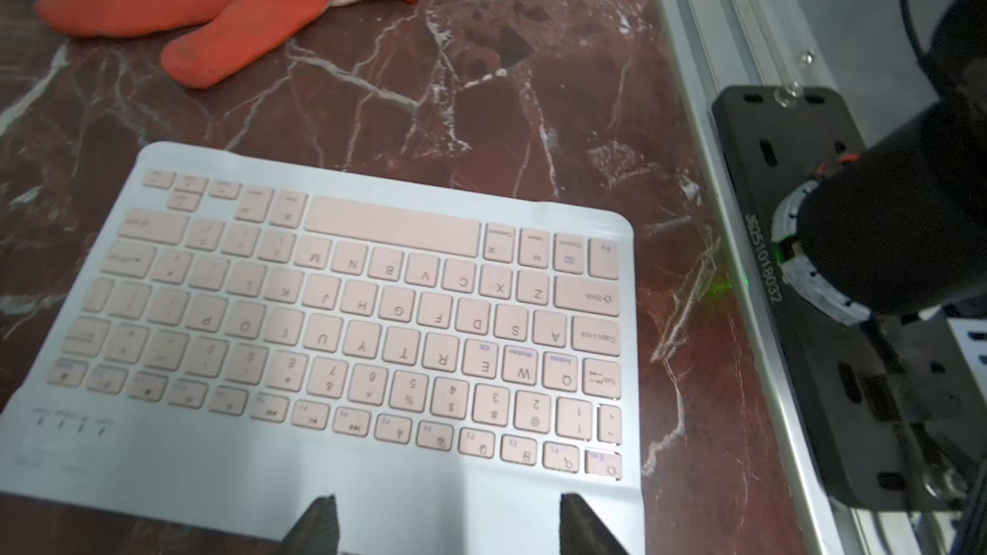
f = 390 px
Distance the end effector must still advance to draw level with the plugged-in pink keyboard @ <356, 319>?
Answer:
8.3 cm.
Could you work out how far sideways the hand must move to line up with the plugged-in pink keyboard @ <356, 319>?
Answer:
3.9 cm to the left.
